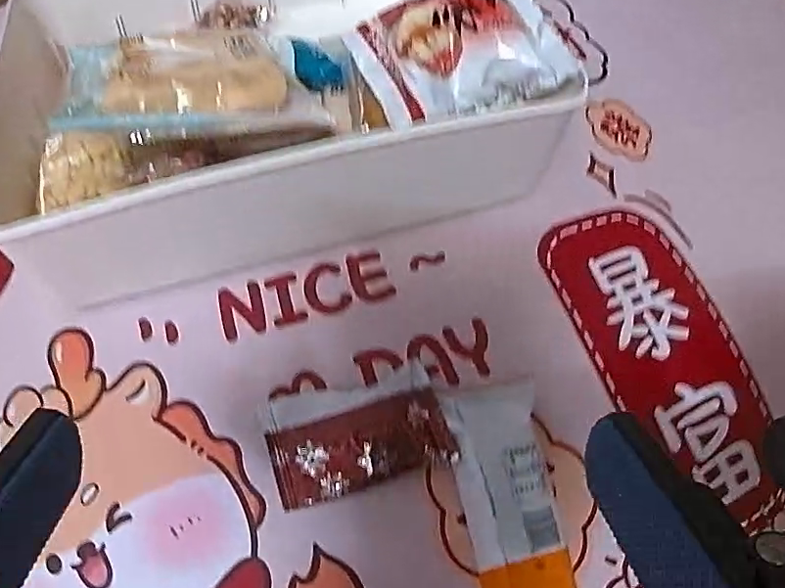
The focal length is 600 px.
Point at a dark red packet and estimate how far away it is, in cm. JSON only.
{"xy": [356, 447], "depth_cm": 25.6}
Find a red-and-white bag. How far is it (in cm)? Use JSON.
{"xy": [459, 51], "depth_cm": 29.2}
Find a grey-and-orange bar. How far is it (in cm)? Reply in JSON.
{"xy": [518, 520], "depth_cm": 22.7}
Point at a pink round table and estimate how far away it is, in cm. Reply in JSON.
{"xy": [772, 129], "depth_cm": 38.5}
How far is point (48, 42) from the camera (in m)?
0.404
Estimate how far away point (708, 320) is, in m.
0.296
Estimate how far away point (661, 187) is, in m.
0.352
